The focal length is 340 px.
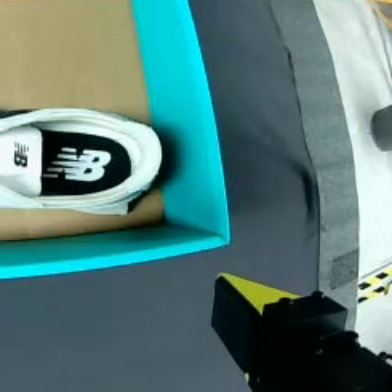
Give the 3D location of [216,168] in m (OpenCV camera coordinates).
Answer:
(0.015, -0.019, 0.239)

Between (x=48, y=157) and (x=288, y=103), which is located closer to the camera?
(x=48, y=157)

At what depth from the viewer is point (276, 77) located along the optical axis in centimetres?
42.8

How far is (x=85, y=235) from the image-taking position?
0.31 meters

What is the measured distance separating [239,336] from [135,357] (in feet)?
1.00

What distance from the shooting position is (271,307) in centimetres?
8.8

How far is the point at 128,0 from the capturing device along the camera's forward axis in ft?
1.14

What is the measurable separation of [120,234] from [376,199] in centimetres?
163.9

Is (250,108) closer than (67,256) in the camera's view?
No

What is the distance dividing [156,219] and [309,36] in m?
0.36

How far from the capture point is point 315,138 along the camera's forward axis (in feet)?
1.48

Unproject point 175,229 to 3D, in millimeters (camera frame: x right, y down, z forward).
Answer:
(-18, 30, 301)

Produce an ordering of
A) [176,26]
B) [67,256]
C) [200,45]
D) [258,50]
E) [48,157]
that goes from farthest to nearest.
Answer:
1. [258,50]
2. [200,45]
3. [48,157]
4. [176,26]
5. [67,256]

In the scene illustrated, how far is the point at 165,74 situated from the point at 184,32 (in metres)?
0.06

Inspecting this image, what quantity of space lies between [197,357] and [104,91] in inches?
13.04

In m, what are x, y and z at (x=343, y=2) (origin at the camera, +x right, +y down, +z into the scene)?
(0.922, -1.017, 1.562)

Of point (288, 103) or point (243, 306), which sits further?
point (288, 103)

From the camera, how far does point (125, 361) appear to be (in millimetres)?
351

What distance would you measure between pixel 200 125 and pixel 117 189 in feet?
0.26

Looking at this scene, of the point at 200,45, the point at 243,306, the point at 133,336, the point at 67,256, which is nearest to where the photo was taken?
the point at 243,306

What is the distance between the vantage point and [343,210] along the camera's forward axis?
1.549 ft

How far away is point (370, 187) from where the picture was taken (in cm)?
156.2

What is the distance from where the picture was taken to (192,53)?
9.22 inches
